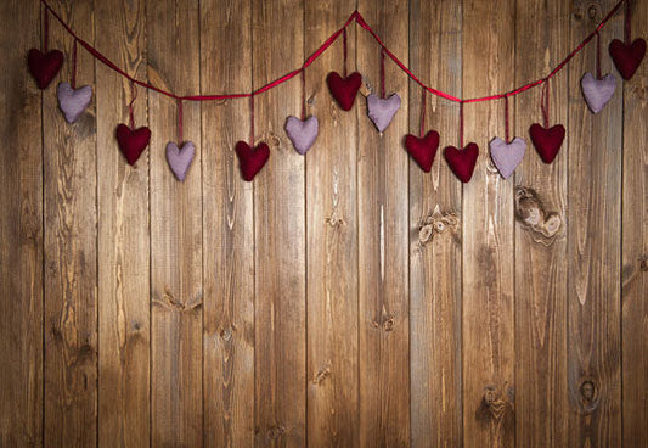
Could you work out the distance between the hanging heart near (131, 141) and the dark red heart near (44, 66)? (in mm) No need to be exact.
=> Approximately 194 millimeters
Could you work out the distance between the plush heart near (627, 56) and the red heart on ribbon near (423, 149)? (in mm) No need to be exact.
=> Approximately 372 millimeters
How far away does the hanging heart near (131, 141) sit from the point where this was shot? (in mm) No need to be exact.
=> Approximately 798 millimeters
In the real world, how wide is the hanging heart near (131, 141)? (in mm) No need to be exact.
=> Approximately 65 millimeters
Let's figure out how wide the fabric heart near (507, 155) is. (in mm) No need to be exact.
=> Approximately 55 millimeters
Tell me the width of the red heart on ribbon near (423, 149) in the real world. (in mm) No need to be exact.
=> Approximately 58 millimeters
